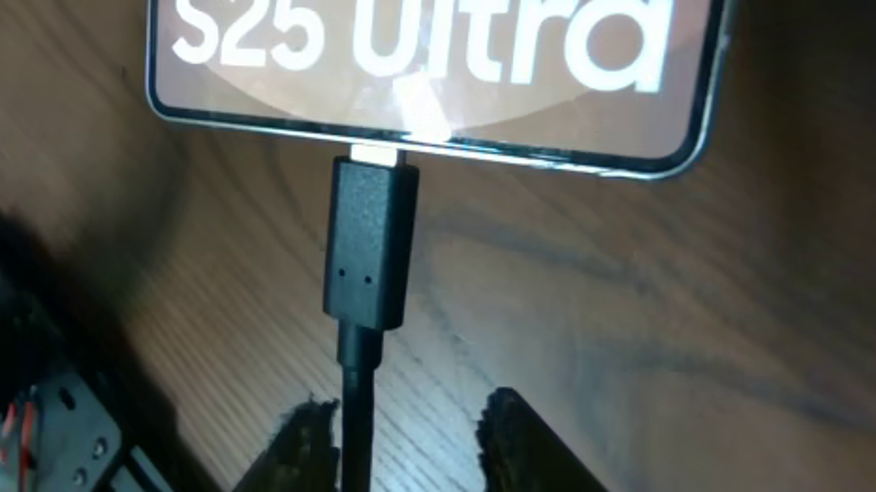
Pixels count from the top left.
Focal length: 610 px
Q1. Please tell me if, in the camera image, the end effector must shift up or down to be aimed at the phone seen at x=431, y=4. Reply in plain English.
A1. Head up to aim at the phone seen at x=431, y=4.

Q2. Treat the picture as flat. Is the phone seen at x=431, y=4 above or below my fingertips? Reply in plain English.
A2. The phone seen at x=431, y=4 appears above the fingertips in the picture.

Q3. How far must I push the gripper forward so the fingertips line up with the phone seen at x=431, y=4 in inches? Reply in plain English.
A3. Around 0.6 inches to go.

